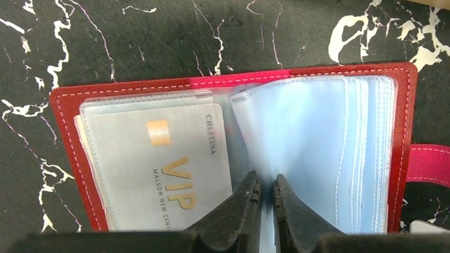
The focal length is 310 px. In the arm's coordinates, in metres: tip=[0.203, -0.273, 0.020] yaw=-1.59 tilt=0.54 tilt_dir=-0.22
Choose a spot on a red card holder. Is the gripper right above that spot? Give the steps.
Red card holder: at (65, 122)
Where the gripper would land: (265, 175)
Gap right in the picture ≈ -0.089 m
Gap up in the picture ≈ 0.030 m
Picture right, in the arm's axes = (cos(yaw), sin(yaw)) = (cos(-1.59), sin(-1.59)) = (-0.019, -1.000)
Picture up, in the arm's axes = (-sin(yaw), cos(yaw)) = (1.000, -0.019)
Move = gap right · picture right + gap up · picture up = -0.089 · (-0.019, -1.000) + 0.030 · (1.000, -0.019) = (0.032, 0.088) m
Goal = tip + move = (0.203, -0.273) + (0.032, 0.088) = (0.235, -0.185) m
Distance to move = √(0.032² + 0.088²) = 0.094 m
Lined up (within 0.02 m)? 0.094 ≥ 0.02, so no
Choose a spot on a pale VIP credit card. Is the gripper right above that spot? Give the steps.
Pale VIP credit card: at (164, 162)
Where the gripper would land: (265, 175)
Gap right in the picture ≈ -0.046 m
Gap up in the picture ≈ 0.012 m
Picture right, in the arm's axes = (cos(yaw), sin(yaw)) = (cos(-1.59), sin(-1.59)) = (-0.019, -1.000)
Picture up, in the arm's axes = (-sin(yaw), cos(yaw)) = (1.000, -0.019)
Move = gap right · picture right + gap up · picture up = -0.046 · (-0.019, -1.000) + 0.012 · (1.000, -0.019) = (0.013, 0.046) m
Goal = tip + move = (0.203, -0.273) + (0.013, 0.046) = (0.216, -0.227) m
Distance to move = √(0.013² + 0.046²) = 0.048 m
Lined up (within 0.02 m)? 0.048 ≥ 0.02, so no
